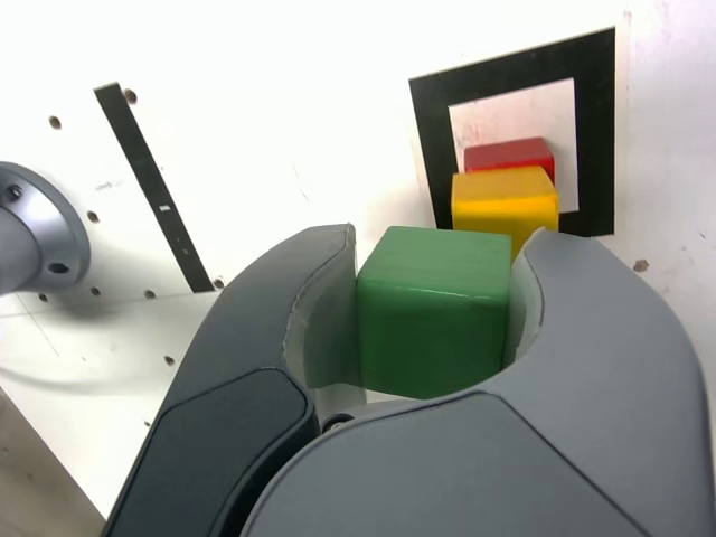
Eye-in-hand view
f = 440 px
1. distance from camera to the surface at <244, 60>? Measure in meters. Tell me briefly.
Estimated at 0.242 m.
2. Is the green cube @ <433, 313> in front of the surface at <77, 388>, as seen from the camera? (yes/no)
yes
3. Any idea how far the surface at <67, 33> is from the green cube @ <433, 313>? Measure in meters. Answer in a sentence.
I'd say 0.280 m.
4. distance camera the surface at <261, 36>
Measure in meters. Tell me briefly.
Estimated at 0.234 m.
